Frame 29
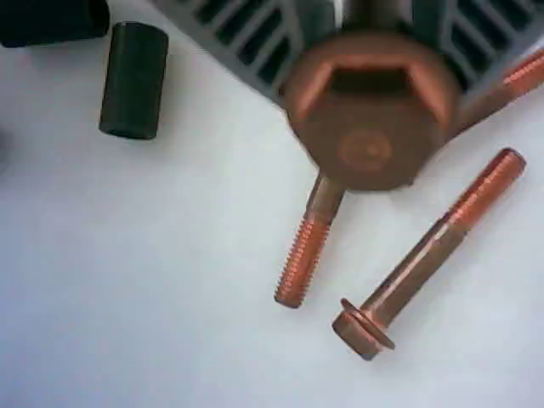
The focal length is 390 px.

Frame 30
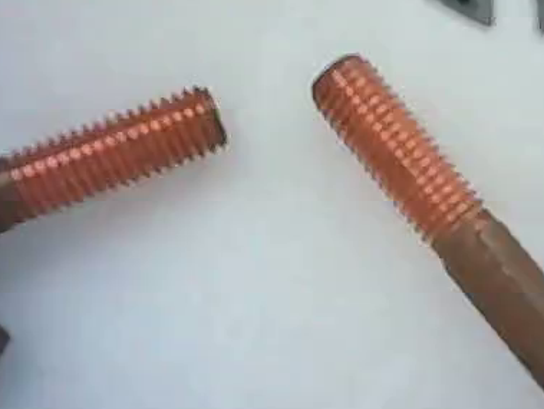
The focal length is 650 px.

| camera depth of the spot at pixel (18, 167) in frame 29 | 0.234 m |
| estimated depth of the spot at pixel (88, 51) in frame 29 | 0.222 m |
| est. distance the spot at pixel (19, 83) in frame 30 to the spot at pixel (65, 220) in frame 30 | 0.041 m |
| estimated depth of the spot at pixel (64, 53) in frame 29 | 0.221 m |
